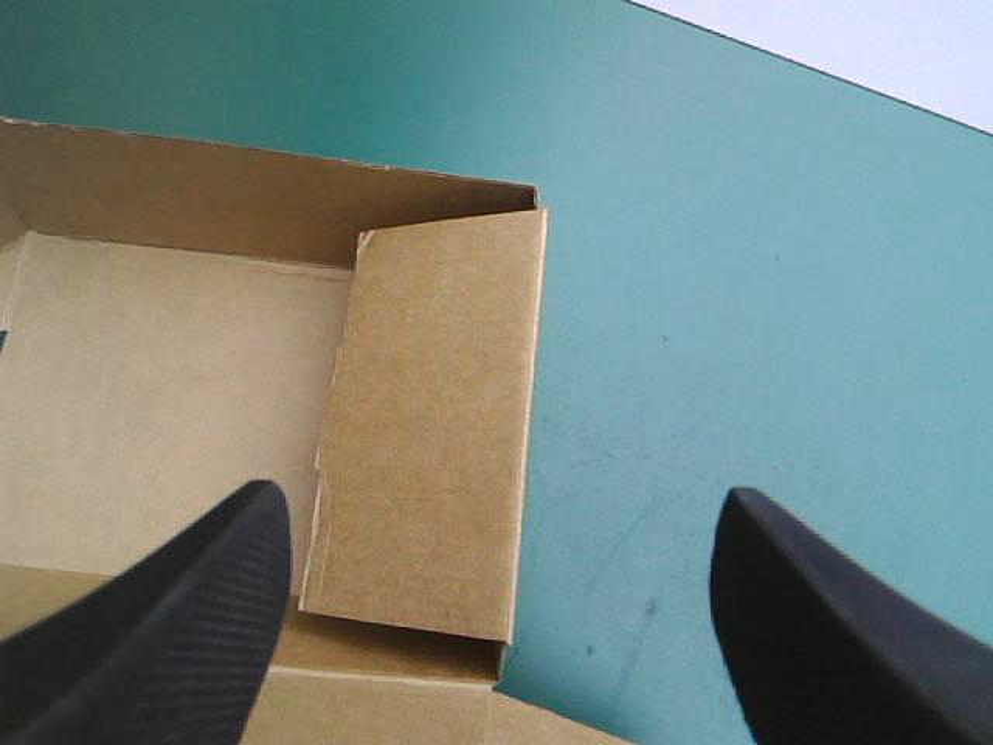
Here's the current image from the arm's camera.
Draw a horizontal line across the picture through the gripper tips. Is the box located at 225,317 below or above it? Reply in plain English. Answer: In the picture, the box located at 225,317 is above the gripper tips.
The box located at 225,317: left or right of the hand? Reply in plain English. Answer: The lateral correction needed for the box located at 225,317 is to the left.
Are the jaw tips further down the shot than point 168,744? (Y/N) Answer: N.
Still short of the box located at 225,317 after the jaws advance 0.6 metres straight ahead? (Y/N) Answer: N.
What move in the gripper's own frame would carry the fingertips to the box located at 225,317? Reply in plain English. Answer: The hand-frame displacement from the fingertips to the box located at 225,317 is 0.147 metres left, 0.063 metres down and 0.286 metres forward.
